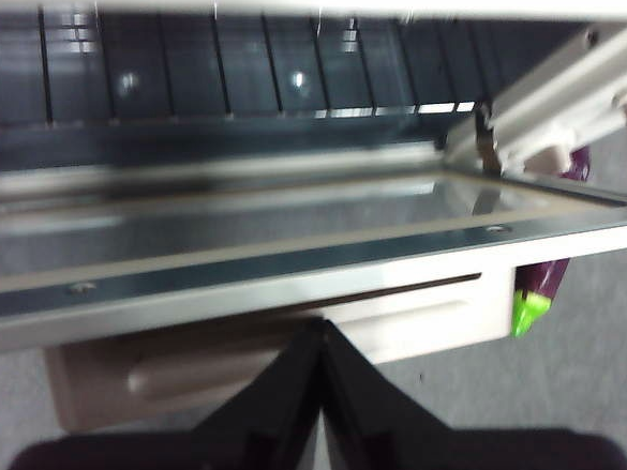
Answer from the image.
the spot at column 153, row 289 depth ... 4.7in
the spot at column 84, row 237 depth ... 7.6in
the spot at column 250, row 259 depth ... 5.4in
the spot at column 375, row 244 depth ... 5.7in
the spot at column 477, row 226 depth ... 6.3in
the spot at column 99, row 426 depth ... 6.2in
